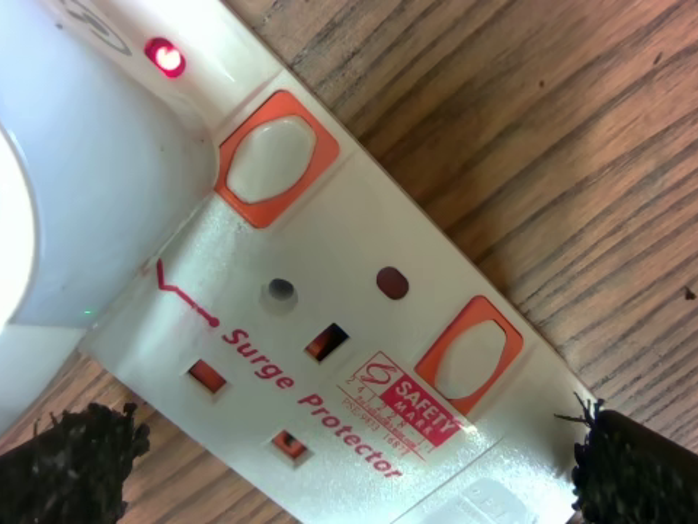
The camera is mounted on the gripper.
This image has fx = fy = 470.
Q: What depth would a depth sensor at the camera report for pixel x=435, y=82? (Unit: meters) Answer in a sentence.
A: Pixel x=435, y=82 sits about 0.100 m away.
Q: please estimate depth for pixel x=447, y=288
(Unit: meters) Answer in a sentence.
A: The camera is 0.091 m from pixel x=447, y=288.
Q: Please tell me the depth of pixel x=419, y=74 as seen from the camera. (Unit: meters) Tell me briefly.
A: Depth: 0.100 m.
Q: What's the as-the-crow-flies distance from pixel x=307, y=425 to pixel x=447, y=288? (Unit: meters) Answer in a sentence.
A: My estimate is 0.039 m.
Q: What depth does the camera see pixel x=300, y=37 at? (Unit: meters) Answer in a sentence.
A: That's 0.098 m.
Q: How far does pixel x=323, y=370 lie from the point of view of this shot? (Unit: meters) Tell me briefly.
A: 0.091 m from the camera.
